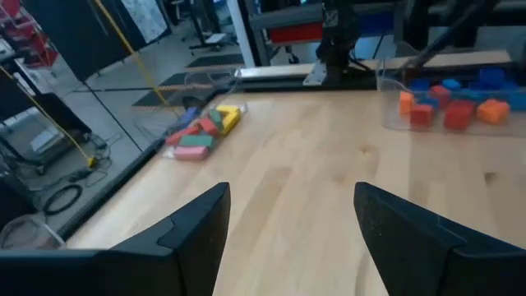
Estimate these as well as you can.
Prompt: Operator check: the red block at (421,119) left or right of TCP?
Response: right

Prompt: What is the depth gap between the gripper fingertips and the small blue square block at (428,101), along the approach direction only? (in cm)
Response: about 34.6 cm

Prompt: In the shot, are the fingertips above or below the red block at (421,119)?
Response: below

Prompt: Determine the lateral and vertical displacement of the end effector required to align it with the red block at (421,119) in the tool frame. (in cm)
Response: 26.2 cm right; 5.2 cm down

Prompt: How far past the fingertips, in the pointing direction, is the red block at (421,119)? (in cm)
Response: about 35.9 cm

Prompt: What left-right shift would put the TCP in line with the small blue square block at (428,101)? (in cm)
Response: 26.0 cm right

